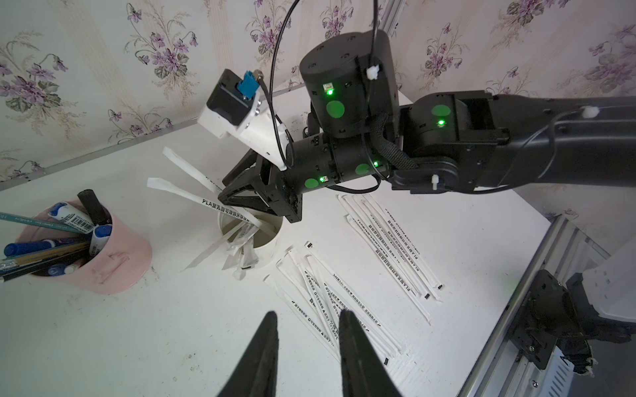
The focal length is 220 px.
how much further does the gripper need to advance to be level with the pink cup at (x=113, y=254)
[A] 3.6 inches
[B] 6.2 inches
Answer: [B] 6.2 inches
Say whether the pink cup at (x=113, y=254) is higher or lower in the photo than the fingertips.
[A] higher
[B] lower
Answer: [A] higher
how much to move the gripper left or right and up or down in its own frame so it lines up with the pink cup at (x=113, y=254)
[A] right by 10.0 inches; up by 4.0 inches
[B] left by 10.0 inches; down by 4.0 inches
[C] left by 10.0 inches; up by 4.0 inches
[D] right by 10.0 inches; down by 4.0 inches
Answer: [B] left by 10.0 inches; down by 4.0 inches
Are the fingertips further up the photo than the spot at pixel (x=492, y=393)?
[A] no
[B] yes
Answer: [B] yes
